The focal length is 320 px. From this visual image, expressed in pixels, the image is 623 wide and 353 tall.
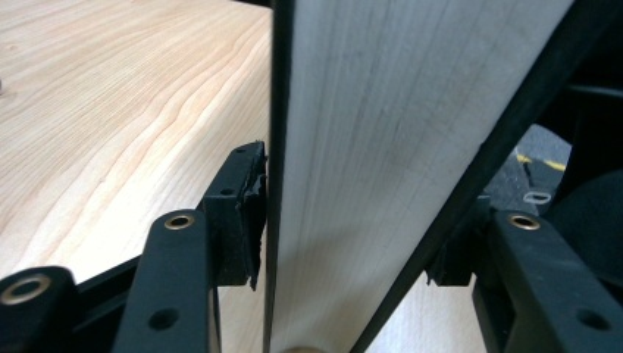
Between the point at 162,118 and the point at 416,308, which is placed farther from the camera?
the point at 162,118

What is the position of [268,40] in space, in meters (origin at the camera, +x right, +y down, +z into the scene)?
(-0.050, -0.157, 0.368)

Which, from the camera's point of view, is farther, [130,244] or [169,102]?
[169,102]

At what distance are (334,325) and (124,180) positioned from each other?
0.544 ft

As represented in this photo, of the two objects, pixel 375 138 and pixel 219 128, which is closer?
pixel 375 138

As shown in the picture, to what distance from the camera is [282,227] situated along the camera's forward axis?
7.0cm

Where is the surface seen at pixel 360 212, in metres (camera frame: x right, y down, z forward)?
(0.010, 0.007, 0.067)

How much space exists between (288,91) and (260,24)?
39.3 centimetres

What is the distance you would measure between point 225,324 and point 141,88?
0.216 metres

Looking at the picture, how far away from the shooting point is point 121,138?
223 millimetres

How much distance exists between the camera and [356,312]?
89 millimetres

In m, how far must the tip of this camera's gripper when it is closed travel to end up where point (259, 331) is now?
0.088

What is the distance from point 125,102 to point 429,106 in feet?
0.878

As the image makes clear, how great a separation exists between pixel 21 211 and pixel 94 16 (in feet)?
0.944

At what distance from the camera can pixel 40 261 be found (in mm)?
155

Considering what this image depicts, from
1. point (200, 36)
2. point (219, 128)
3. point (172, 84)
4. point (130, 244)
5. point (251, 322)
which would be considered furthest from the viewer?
point (200, 36)

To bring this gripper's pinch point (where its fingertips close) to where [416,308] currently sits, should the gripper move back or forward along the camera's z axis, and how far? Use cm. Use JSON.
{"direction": "forward", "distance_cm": 5.2}

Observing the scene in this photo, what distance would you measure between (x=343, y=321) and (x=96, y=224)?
152 millimetres

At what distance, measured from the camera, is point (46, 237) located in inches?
6.48

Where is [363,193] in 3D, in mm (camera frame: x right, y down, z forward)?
(10, 3, 64)

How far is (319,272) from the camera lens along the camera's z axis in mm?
79

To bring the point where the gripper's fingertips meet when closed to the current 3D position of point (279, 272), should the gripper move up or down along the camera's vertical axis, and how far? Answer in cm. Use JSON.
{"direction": "down", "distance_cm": 2.8}

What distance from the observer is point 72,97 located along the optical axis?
251 mm

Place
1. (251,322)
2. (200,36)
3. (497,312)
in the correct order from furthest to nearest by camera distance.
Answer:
(200,36), (251,322), (497,312)

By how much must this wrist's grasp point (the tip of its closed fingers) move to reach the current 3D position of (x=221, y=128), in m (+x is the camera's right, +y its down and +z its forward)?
(-0.073, -0.032, 0.135)

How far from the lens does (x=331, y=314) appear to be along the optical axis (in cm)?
9.0

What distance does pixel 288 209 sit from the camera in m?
0.067
